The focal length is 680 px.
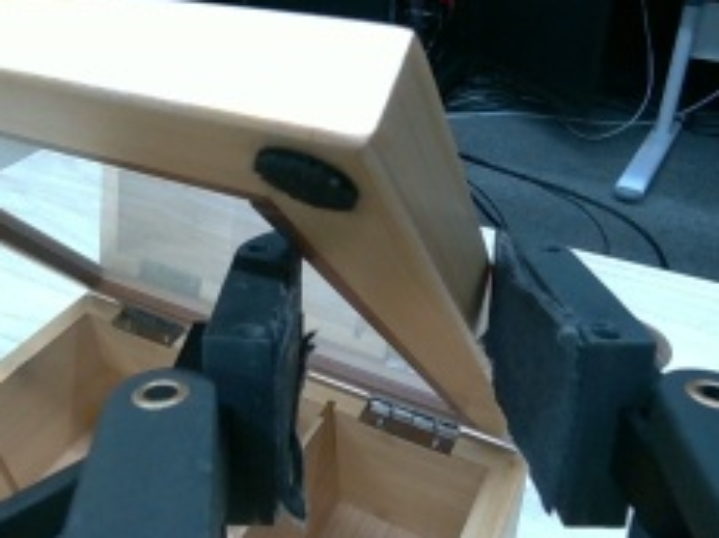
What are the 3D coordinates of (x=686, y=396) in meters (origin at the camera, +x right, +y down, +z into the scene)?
(0.032, 0.013, 0.069)

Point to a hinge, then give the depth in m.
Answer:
(412,421), 0.271 m

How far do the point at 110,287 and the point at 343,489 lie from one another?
14.7cm

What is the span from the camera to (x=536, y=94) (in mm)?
2092

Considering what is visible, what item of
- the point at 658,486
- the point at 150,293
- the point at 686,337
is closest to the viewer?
the point at 658,486

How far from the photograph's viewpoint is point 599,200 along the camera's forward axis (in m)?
1.730

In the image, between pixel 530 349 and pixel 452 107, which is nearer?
pixel 530 349

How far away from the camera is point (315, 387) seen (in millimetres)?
285

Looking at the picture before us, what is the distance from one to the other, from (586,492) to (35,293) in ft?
1.489

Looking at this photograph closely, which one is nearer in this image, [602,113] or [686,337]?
[686,337]

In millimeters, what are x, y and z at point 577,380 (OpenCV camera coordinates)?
(23, 12, 74)

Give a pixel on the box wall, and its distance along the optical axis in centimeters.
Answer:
(490, 520), 22.7 centimeters

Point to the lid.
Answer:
(66, 66)

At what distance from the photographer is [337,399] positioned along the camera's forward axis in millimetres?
281

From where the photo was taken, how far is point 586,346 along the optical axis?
0.072m

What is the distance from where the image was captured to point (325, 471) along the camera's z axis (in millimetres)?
294

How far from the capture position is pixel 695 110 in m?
2.036

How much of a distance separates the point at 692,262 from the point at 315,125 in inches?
64.51

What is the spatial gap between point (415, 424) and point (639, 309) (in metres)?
0.231

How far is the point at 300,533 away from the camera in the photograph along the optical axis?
291 millimetres
